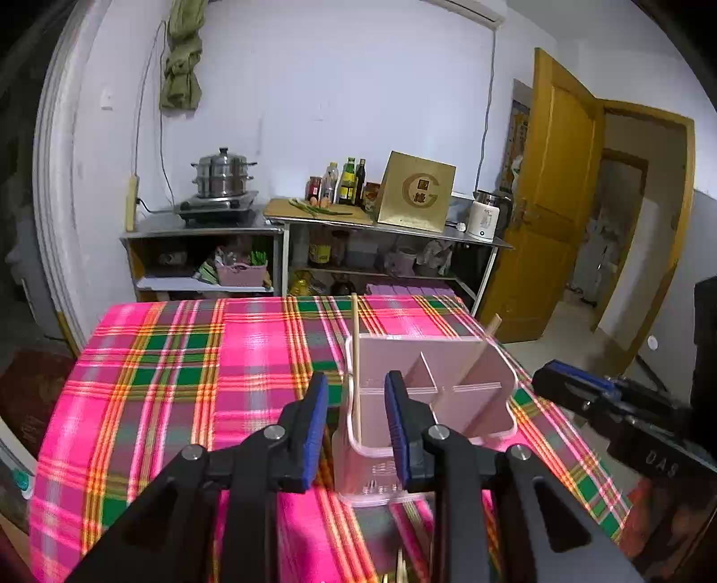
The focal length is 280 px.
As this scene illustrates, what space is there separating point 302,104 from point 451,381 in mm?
1447

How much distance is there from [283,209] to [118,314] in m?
0.805

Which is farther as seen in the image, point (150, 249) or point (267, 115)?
point (267, 115)

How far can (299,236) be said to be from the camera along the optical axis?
1346 millimetres

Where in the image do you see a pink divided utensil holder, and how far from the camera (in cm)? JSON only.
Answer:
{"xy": [453, 359], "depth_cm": 25.6}

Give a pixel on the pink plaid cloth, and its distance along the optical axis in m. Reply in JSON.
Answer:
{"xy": [179, 381], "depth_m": 0.308}

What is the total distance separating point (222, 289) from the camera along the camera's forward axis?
1.076 meters

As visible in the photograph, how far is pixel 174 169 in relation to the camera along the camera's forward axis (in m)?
1.121

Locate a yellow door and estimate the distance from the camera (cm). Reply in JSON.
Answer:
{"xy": [551, 202], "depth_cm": 122.4}

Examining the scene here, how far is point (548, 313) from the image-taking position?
1.738 meters

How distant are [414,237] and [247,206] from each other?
90.5 centimetres

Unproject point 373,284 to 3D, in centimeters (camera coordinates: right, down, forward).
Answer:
(10.7, -13.0, 151.6)

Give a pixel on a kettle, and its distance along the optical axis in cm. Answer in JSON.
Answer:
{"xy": [483, 220], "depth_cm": 114.4}

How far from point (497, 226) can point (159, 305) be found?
1.363 meters

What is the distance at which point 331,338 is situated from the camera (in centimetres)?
44.6

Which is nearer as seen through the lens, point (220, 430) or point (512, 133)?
point (220, 430)

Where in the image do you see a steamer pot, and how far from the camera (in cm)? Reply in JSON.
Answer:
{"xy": [224, 175], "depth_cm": 96.9}

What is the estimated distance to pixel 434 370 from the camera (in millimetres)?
260

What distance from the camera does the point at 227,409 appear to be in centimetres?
29.3

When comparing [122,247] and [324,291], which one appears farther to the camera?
[324,291]

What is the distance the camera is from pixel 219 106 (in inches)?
39.93

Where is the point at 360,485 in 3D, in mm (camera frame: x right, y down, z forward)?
(5, 153, 203)
